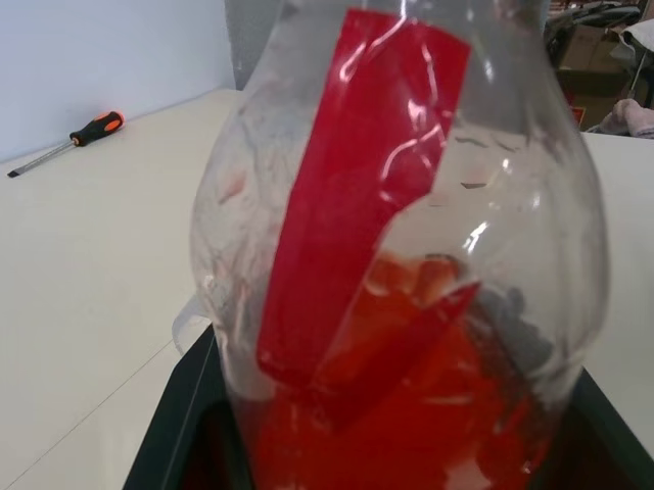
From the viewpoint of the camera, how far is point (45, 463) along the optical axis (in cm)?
18.7

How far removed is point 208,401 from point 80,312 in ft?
0.839

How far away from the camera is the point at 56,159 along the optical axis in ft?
1.684

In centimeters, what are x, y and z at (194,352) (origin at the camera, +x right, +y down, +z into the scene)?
(-2.5, 2.0, 7.7)

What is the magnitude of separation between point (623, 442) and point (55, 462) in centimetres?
22.5

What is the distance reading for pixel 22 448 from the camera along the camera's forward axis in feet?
0.635

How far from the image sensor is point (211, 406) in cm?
6.3

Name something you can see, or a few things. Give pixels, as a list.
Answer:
- red label (347, 205)

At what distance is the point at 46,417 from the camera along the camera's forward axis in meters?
0.207

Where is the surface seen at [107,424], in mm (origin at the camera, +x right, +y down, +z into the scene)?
(-112, 90, 203)

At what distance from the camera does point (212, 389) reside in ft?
0.211

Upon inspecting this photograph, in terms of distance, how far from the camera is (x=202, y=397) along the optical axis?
2.52 inches

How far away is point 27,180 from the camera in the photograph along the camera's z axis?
46.3 centimetres
